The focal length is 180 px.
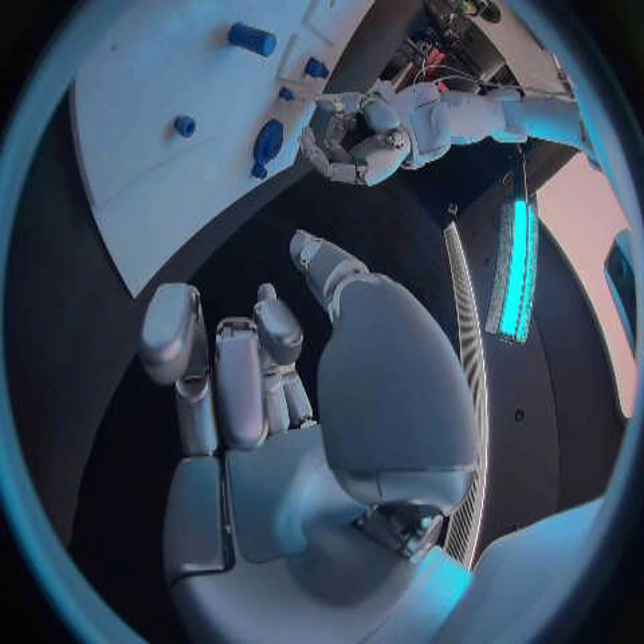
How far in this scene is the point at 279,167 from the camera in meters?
0.338

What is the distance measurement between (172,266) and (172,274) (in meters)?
0.014

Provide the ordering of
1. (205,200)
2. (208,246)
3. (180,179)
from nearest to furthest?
(180,179) → (205,200) → (208,246)

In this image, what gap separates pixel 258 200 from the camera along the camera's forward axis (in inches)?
14.56

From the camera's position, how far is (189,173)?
0.457 feet

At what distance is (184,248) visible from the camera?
0.698 ft

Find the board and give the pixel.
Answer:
[161,188]

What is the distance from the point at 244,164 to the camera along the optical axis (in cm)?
22.2

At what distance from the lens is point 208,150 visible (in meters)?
0.143

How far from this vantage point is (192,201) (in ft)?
0.561

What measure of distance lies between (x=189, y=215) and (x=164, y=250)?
4.7 centimetres

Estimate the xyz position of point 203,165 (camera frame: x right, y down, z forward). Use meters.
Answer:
(-0.128, -0.139, 0.151)

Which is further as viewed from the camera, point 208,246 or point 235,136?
point 208,246

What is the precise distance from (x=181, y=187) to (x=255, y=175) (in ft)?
0.473

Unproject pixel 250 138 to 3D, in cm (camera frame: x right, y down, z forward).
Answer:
(-9.3, -20.1, 19.2)

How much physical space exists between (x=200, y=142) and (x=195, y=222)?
3.77 inches

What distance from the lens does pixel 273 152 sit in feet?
0.772

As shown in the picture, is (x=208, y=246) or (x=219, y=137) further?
(x=208, y=246)
